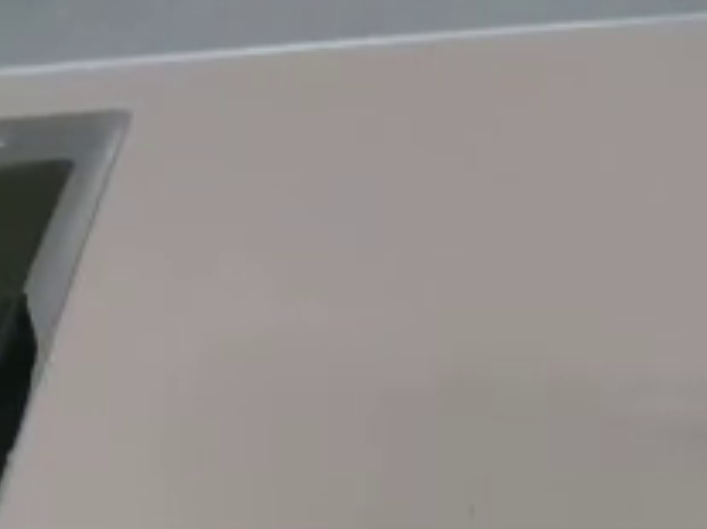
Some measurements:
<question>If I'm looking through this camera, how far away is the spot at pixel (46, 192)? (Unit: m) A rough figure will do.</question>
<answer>0.65 m or so.</answer>
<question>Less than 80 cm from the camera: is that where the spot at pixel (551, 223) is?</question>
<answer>yes</answer>
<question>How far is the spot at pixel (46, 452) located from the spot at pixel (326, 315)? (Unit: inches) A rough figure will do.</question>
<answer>About 5 in apart.</answer>
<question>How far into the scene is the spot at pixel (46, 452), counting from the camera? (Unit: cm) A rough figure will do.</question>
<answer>44 cm from the camera.</answer>
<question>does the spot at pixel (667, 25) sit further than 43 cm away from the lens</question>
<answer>yes</answer>
